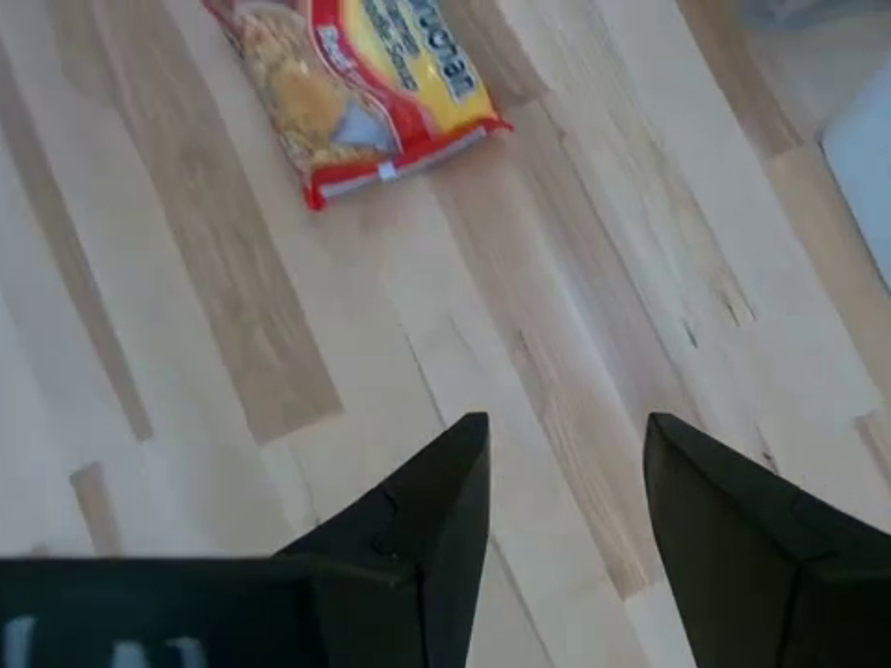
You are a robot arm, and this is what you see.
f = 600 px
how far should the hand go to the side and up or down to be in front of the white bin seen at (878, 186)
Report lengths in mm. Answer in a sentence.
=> Lining up the fingers on the white bin seen at (878, 186) means moving them 180 millimeters right and 20 millimeters up.
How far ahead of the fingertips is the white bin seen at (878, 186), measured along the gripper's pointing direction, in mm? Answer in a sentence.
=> Depth-wise, along the approach, the white bin seen at (878, 186) lies in front of the fingers by 223 millimeters.
